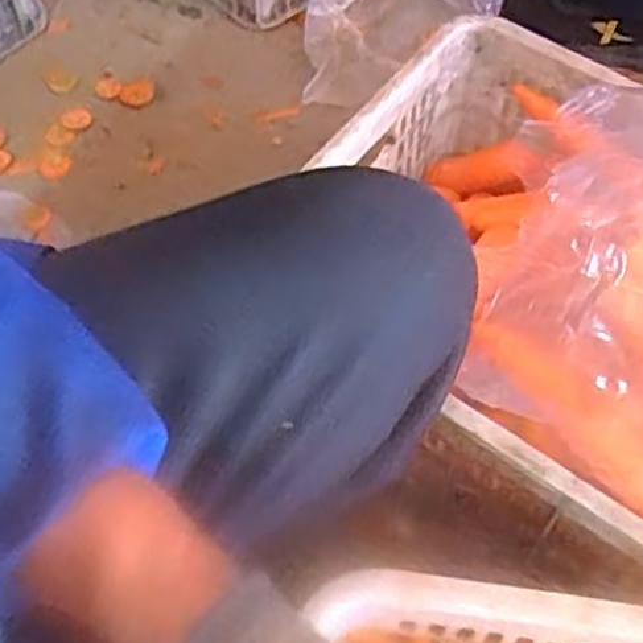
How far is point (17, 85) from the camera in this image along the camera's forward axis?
3.843 feet

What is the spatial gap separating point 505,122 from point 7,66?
2.232ft

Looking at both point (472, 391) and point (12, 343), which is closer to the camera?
point (12, 343)

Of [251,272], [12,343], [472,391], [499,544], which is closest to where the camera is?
[12,343]

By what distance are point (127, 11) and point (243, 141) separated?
1.026ft

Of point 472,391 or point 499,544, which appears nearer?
point 472,391

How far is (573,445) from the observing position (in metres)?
0.599

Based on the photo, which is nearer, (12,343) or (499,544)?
(12,343)

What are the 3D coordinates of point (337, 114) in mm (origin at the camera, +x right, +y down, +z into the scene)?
(20, -262, 1130)

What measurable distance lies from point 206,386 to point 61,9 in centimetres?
97.1

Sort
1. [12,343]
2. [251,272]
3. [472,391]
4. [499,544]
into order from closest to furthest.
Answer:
[12,343]
[251,272]
[472,391]
[499,544]

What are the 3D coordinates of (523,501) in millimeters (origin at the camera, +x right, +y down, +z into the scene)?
(150, 132, 682)

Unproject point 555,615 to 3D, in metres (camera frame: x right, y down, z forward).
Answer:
(0.133, 0.166, 0.529)

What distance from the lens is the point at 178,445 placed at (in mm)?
441

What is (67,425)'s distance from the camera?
0.363 metres

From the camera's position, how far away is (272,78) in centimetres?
116.1

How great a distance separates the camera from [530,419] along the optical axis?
0.605 m

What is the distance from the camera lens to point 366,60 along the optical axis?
3.723 feet

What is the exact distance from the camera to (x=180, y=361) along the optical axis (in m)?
0.453

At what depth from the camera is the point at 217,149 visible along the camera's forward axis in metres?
1.082

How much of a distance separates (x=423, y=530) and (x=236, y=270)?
0.411 meters

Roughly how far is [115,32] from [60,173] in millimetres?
276
